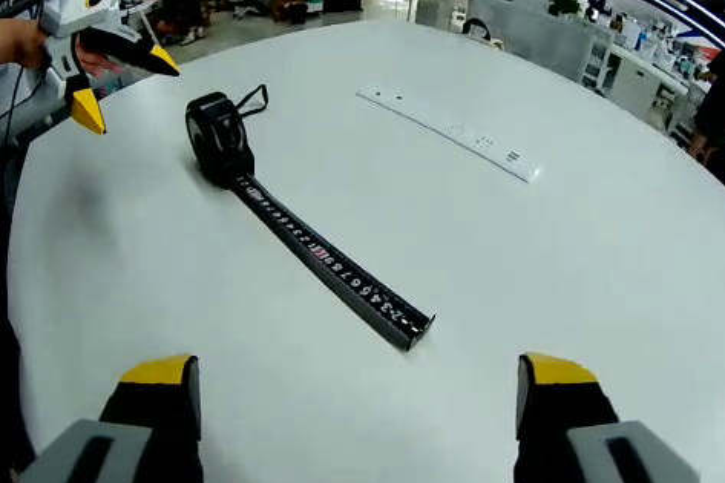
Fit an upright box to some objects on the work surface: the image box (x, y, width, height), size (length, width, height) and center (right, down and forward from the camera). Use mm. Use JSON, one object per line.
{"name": "black tape measure", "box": [185, 86, 249, 264], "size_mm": [282, 72, 80], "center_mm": [-54, -38, 255]}

